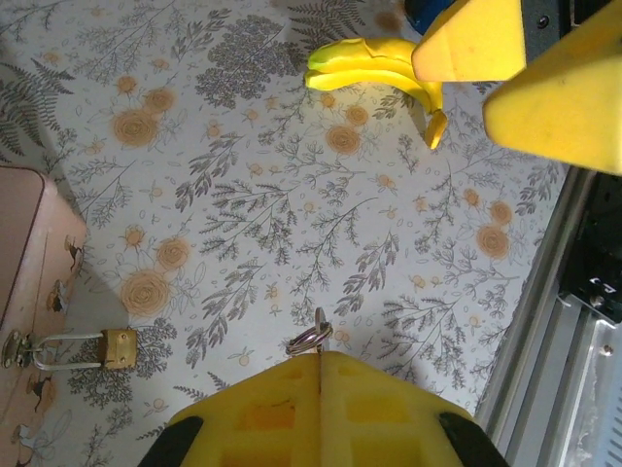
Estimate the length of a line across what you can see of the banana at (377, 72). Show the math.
Physical size ≈ 14.7 cm
Edges: (324, 46), (441, 105)
Apparent size = √((441 - 324)² + (105 - 46)²) = 131 px
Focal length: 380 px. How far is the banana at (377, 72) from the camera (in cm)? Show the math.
Depth = focal length · physical size / apparent size = 380 · 14.7 / 131 = 42.6 cm
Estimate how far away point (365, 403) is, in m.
0.07
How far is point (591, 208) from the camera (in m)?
0.46
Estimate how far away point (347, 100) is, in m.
0.45
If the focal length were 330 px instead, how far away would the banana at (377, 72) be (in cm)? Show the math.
Depth = focal length · physical size / apparent size = 330 · 14.7 / 131 = 37.0 cm
